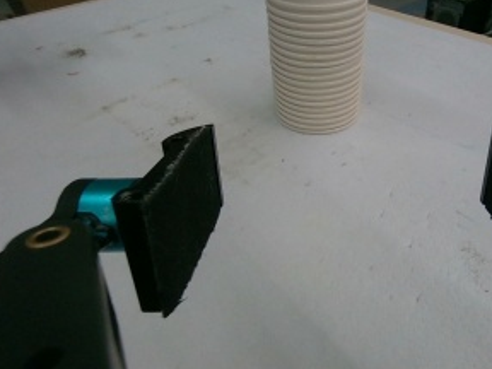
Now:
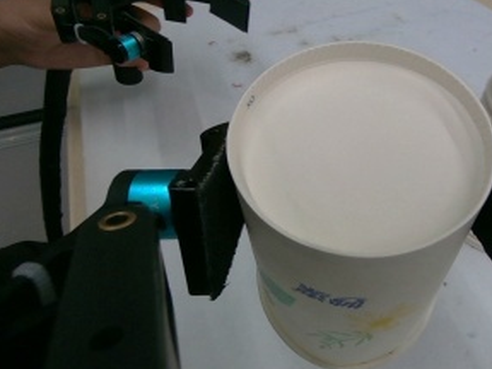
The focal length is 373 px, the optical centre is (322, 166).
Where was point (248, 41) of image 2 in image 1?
[80, 41]
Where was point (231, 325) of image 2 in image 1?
hidden
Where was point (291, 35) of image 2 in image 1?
[125, 31]
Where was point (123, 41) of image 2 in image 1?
out of view
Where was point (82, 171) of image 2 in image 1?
out of view
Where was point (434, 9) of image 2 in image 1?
out of view
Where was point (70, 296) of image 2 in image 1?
on the gripper
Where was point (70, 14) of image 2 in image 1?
out of view
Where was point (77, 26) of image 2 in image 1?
out of view
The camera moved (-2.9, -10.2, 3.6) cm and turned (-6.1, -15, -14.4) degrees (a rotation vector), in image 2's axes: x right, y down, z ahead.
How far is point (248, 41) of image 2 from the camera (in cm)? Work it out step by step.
Match in image 1: (80, 41)
Lens distortion: small
With the camera's turn undone = (80, 41) rotated by (6.1, 15, 14.4) degrees = (231, -30)
Parallax in y = -30 - 41 = -71 px
Pixels from centre = -30 - 166 = -196 px
Depth = (focal length * move down - pixels from centre * move ahead) / parallax = (373 * (-10.2) - (-196) * 3.6) / (-71) = (-3804.6 - (-705.6)) / (-71) = -3099 / (-71) = 43.6 cm
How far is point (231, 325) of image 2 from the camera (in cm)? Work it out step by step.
Match in image 1: hidden, so can't triangulate
Estimated depth ≈ 21.4 cm
